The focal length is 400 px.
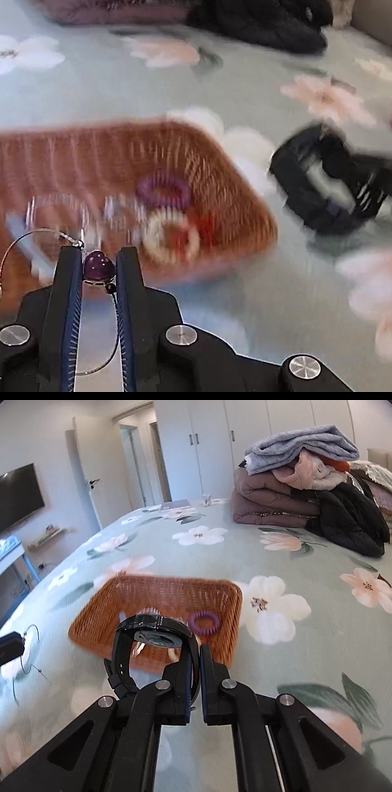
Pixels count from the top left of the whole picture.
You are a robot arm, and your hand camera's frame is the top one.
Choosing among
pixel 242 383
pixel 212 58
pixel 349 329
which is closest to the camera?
pixel 242 383

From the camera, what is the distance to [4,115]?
44.6 cm

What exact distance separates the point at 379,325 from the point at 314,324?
0.072 metres

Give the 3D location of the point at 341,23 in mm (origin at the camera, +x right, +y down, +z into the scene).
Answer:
(502, -533, 1155)

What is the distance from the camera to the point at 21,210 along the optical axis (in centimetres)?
33.0

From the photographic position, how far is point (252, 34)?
823 mm

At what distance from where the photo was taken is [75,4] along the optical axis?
722 mm

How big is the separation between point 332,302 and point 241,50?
59.1cm

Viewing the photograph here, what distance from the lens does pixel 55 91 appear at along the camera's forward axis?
51.4 centimetres

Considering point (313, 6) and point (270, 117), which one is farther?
point (313, 6)

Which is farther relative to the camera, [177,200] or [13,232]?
[177,200]

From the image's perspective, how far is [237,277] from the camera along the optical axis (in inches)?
13.61

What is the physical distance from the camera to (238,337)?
30.0cm

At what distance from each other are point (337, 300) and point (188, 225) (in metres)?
0.160

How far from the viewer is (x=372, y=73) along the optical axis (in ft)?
2.893

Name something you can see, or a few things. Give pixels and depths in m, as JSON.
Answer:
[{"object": "purple heart pendant", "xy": [98, 267], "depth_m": 0.124}]

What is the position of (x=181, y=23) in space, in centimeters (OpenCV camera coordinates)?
(-2.2, -39.2, 85.4)

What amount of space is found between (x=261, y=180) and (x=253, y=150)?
0.197 feet
